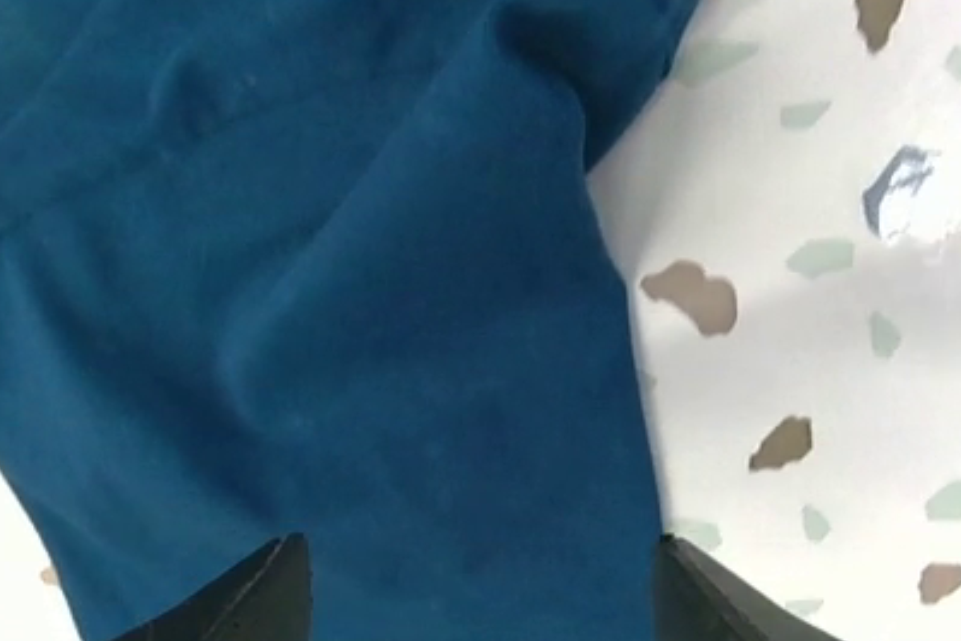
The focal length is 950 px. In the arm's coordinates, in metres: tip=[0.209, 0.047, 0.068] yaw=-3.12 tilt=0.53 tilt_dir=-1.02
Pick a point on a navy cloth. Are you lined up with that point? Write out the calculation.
Navy cloth: pixel (244, 268)
Spot straight below the gripper: (560, 415)
Offset right in the picture ≈ -0.067 m
Offset up in the picture ≈ 0.028 m
Picture right, in the arm's axes = (cos(yaw), sin(yaw)) = (cos(-3.12), sin(-3.12)) = (-1.000, -0.022)
Picture up, in the arm's axes = (-sin(yaw), cos(yaw)) = (0.022, -1.000)
Move = offset right × picture right + offset up × picture up = -0.067 × (-1.000, -0.022) + 0.028 × (0.022, -1.000) = (0.068, -0.027) m
Goal = tip + move = (0.209, 0.047) + (0.068, -0.027) = (0.277, 0.020) m
Distance to move = √(0.068² + (-0.027)²) = 0.073 m
Lined up (within 0.02 m)? 0.073 ≥ 0.02, so no
